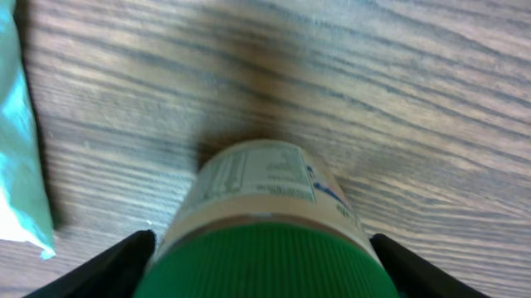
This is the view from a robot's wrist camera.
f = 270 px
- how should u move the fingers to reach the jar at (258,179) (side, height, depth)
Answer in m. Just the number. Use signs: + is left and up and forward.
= 0.001, 0.032, -0.007
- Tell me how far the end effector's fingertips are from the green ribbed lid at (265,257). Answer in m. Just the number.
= 0.045
